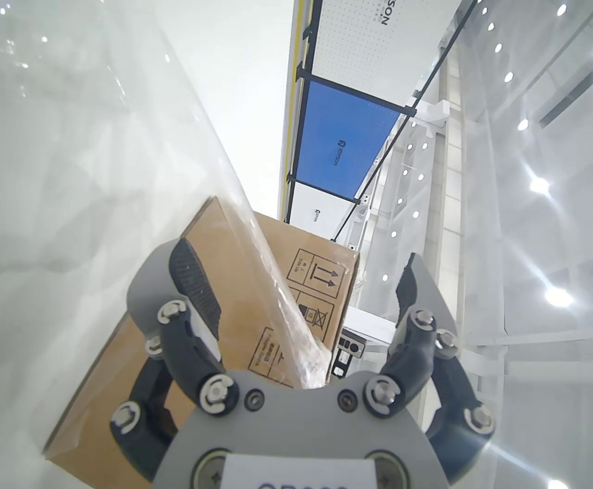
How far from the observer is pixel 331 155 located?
2.771m

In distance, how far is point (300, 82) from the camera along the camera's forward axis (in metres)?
2.205

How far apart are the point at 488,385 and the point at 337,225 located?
7.022 metres

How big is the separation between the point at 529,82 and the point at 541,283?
6.309 metres

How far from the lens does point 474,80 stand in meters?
8.510

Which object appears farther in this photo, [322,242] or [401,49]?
[401,49]

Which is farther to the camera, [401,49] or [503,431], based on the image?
[503,431]

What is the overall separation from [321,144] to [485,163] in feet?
27.794

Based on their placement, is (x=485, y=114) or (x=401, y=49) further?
(x=485, y=114)

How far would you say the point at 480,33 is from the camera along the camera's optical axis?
8.186 metres

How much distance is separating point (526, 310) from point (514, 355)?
4.238ft

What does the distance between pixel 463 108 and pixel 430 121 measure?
199.5cm

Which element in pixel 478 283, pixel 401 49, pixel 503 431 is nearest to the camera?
pixel 401 49

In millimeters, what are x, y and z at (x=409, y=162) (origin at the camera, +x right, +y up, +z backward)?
(4865, 3727, -9909)

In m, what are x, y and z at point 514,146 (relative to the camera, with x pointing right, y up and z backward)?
(7.070, 3.265, -6.821)

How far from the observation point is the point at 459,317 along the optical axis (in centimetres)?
753.1

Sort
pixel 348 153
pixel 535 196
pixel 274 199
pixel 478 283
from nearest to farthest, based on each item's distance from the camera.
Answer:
1. pixel 348 153
2. pixel 274 199
3. pixel 535 196
4. pixel 478 283

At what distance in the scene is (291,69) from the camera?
72.19 inches

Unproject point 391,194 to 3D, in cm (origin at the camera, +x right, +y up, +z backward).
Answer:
(392.5, 220.5, -967.3)

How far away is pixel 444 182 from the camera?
8.643 meters

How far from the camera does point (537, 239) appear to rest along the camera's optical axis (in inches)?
231.68

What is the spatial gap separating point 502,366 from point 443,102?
934.5 cm

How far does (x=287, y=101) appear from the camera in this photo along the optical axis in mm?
2057
